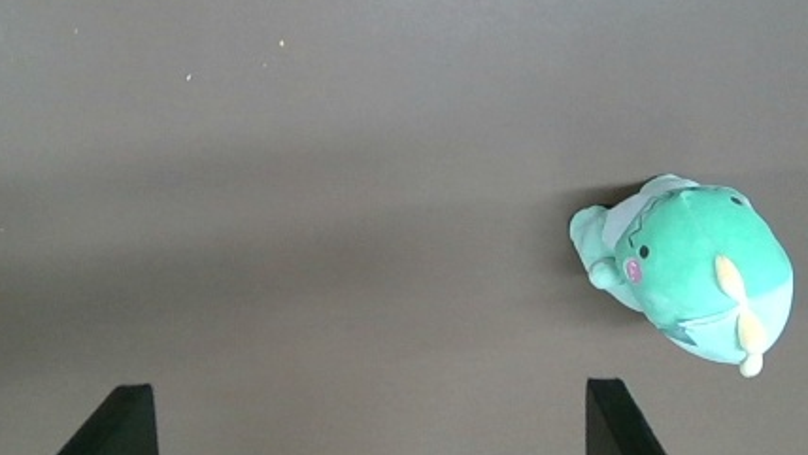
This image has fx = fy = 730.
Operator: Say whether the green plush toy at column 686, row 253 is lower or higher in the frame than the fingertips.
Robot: The green plush toy at column 686, row 253 is higher in the frame.
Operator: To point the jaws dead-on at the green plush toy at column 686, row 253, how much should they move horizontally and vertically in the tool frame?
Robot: Aligning the claw with the green plush toy at column 686, row 253 in the gripper frame takes 17.5 centimeters to the right and 4.7 centimeters down.
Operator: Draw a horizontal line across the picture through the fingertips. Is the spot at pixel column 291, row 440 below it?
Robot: Yes.
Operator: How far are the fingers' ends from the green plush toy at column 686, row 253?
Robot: Around 32.6 centimeters to the green plush toy at column 686, row 253.
